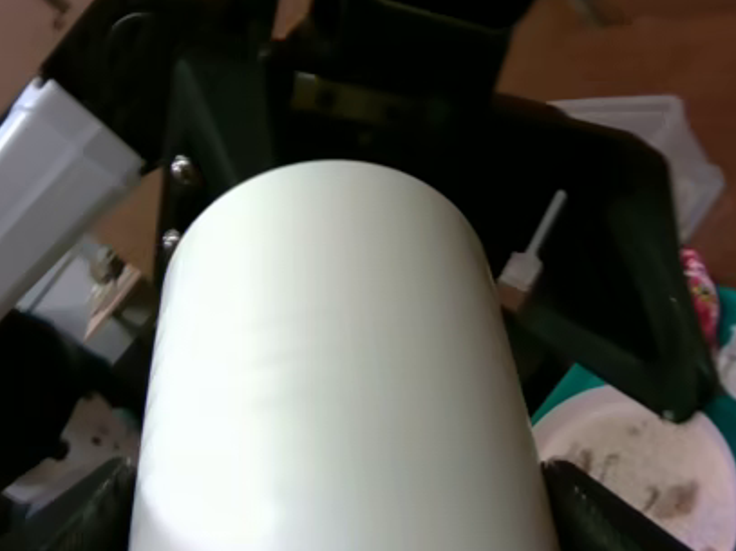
**If you stretched a string from the spot at (438, 313) straight to the spot at (257, 183), how long would it be? (Unit: mm)**
40

**the spot at (277, 506) further than 100 mm from cam**
No

**How much distance separates the camera from the spot at (682, 439)? (Unit: mm)**
434

**the spot at (644, 463) further than 260 mm from cam**
Yes

